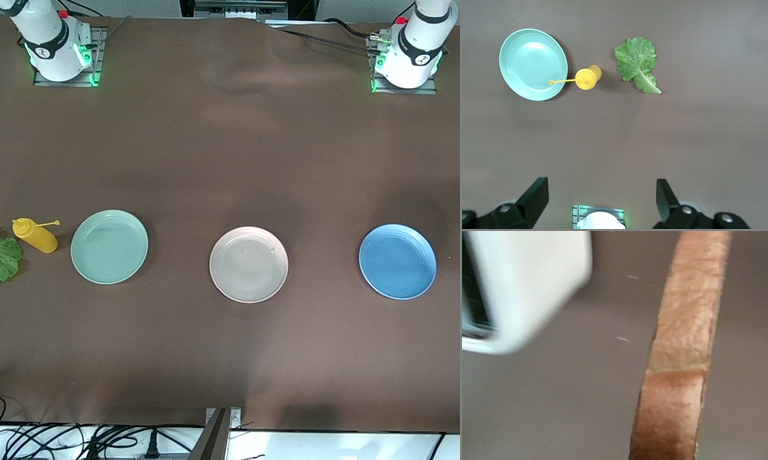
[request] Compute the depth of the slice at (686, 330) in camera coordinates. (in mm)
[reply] Somewhere near 126 mm.
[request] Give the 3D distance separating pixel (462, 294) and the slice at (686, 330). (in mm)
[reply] Straight line: 317 mm.
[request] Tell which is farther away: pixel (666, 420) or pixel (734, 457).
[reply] Farther: pixel (734, 457)
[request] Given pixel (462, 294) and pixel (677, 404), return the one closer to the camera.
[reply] Pixel (677, 404) sits closer.
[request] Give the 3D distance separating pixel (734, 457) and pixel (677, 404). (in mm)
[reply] roughly 584 mm
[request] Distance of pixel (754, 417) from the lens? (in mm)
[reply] 585 mm, roughly.
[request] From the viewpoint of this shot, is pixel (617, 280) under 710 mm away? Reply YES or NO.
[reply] YES.
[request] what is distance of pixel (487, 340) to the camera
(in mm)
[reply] Its depth is about 414 mm.
